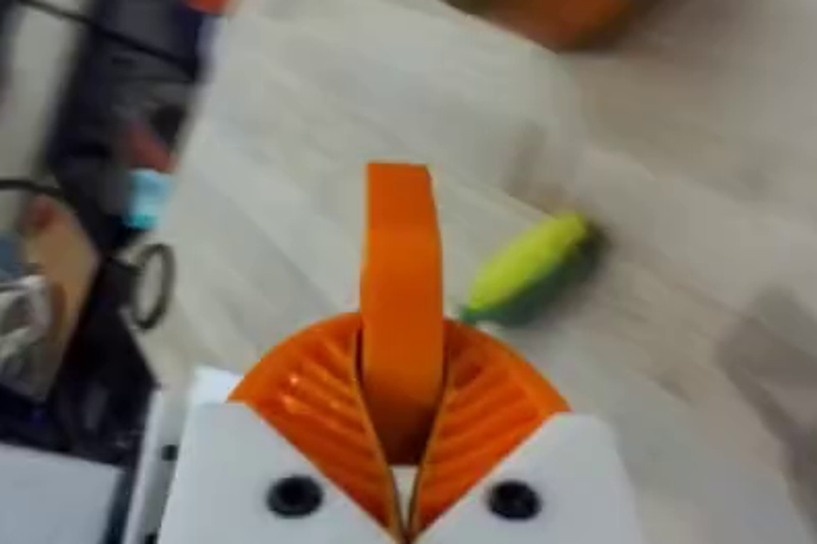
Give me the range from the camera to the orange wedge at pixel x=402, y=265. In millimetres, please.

It's 153 millimetres away.

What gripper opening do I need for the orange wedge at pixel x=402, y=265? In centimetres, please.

Maybe 1.7 centimetres.

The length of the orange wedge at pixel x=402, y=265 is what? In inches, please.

Roughly 2.7 inches at its longest.

